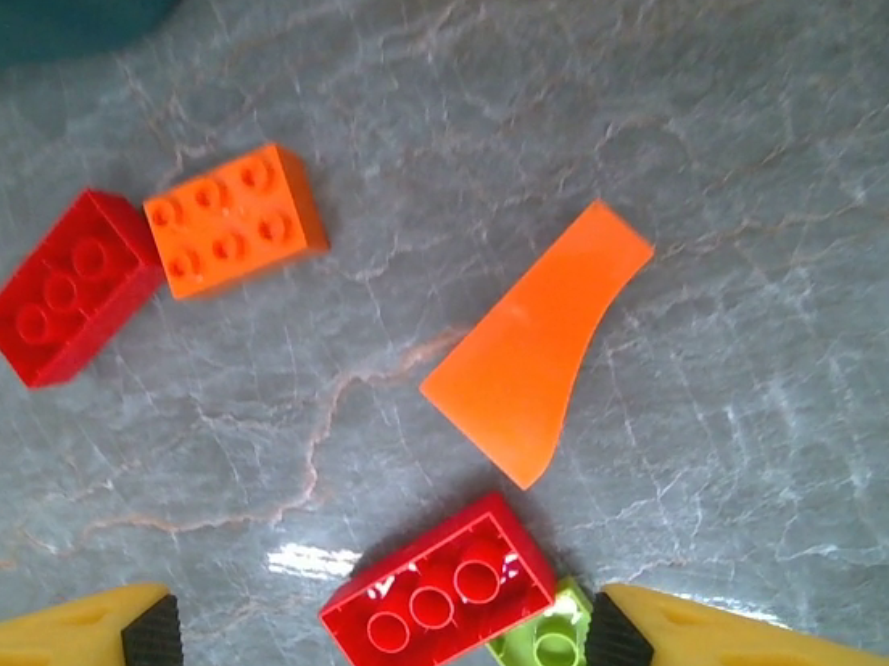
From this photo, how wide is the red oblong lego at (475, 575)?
Just about 33 mm.
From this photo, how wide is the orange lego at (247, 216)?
Just about 32 mm.
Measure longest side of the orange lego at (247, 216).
Roughly 50 mm.
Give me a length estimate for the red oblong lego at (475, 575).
I'd say 66 mm.
